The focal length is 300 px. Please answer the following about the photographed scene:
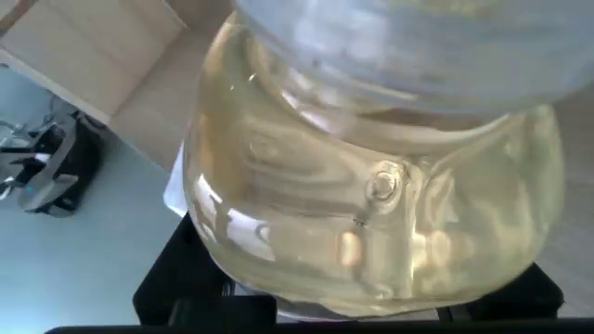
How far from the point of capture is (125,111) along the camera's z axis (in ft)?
2.45

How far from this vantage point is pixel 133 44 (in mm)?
744

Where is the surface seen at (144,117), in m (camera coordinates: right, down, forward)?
(-0.352, -0.108, 0.699)

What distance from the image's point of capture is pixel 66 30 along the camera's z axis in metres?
0.64

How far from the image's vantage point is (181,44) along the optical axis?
79.8cm

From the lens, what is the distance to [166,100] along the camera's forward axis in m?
0.70

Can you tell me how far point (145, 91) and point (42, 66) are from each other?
0.670ft

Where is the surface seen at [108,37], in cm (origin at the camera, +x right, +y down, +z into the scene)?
(-44.0, -29.7, 70.0)

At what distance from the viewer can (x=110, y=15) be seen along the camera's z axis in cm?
68.6

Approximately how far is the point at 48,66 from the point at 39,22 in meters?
0.09

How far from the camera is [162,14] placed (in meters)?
0.76

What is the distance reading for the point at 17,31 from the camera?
0.59 m

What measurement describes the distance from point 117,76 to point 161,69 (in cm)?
10.8

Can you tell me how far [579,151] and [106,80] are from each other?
2.958ft

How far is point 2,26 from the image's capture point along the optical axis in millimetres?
575

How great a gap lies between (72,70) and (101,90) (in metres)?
0.07

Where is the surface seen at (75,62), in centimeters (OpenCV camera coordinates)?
(-49.8, -22.9, 67.4)
